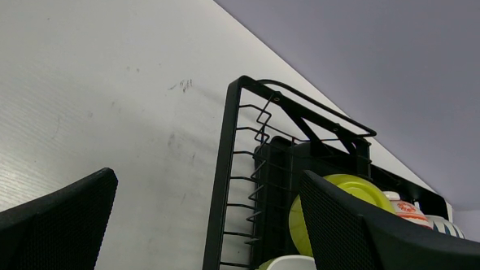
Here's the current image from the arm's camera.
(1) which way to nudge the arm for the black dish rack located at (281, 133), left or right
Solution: right
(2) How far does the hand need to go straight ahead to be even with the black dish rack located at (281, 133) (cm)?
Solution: 26.7 cm
